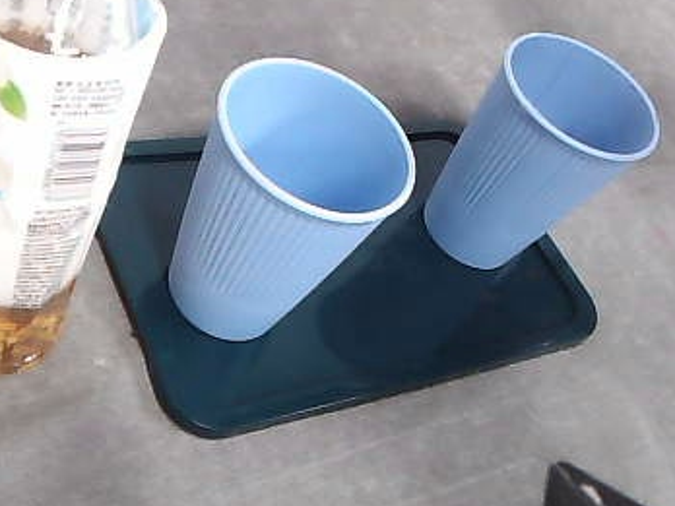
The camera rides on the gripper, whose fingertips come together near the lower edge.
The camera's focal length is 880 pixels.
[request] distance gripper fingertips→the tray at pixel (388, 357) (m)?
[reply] about 0.318 m
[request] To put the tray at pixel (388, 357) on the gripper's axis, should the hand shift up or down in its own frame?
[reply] down
